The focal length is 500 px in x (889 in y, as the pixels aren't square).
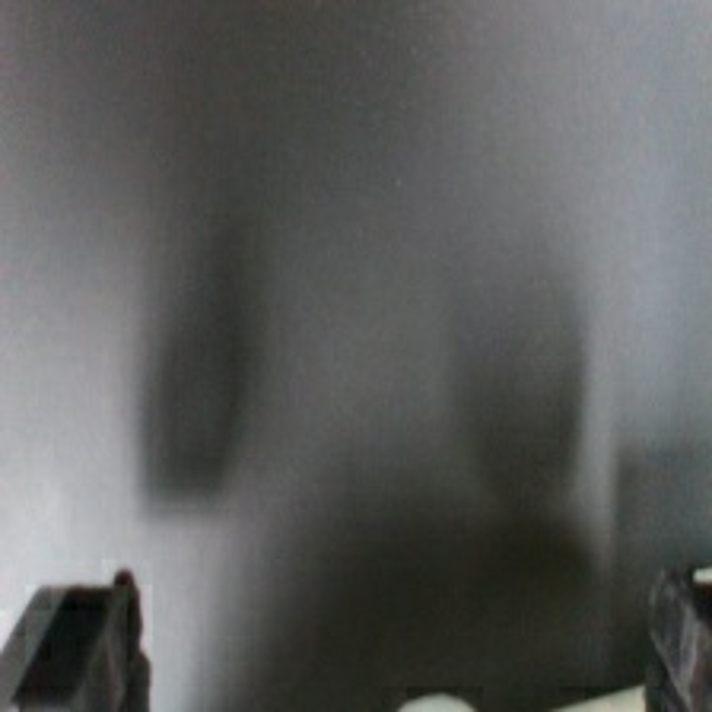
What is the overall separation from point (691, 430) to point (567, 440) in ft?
0.08

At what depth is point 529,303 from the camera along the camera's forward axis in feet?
0.30

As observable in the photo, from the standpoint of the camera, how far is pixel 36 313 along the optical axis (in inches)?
3.34

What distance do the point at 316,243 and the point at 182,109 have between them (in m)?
0.02

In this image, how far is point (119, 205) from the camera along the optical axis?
0.271ft

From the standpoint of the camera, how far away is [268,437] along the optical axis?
92 millimetres

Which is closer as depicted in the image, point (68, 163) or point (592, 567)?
point (68, 163)

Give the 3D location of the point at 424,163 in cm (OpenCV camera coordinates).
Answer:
(1.1, -1.8, 8.5)

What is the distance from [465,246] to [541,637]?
0.167 feet

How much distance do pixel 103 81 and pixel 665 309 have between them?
3.93 inches

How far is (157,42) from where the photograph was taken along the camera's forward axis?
7.8 cm

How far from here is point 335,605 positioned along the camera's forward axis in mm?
100

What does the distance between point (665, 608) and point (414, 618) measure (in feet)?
0.15

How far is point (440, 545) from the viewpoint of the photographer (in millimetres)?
99

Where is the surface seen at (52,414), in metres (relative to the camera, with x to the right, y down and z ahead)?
(-0.054, 0.006, 0.088)

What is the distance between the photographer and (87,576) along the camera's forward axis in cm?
9.5

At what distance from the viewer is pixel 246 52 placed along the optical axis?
0.08 m

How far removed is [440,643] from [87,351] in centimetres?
7.4

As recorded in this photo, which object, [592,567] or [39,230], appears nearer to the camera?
[39,230]

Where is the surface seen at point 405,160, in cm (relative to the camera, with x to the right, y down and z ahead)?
(0.7, -1.8, 8.5)
